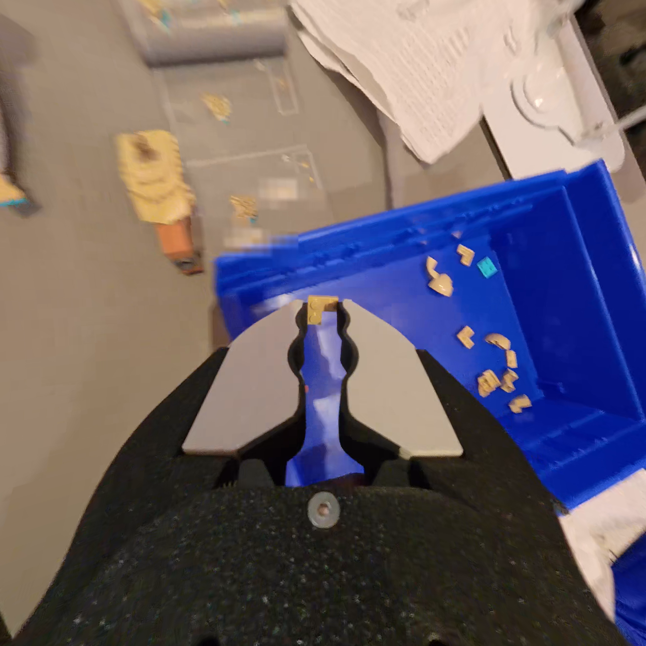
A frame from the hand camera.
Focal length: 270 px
(1) Distance of the blue bin at [402, 279] from the lens (metres)? Number only.
Solution: 0.271
(2) Distance of the open instruction booklet at [244, 146] from the lens (metres)? Number only.
Solution: 0.253
(3) Distance of the small tan L-shaped lego plate at [319, 307] from the lens (metres)? Number only.
Solution: 0.145
(4) Distance of the point at [299, 394] from the lens (metres)? Number only.
Solution: 0.077
(5) Distance of the point at [629, 58] from the lens (metres)? Number only.
Solution: 1.418
(6) Distance of the point at [505, 218] from the lens (metres)? Number only.
Solution: 0.249
(7) Please compute the straight-line distance between the point at [218, 137] and the small tan L-shaped lego plate at [319, 307]. [metres] Number only.
Solution: 0.214
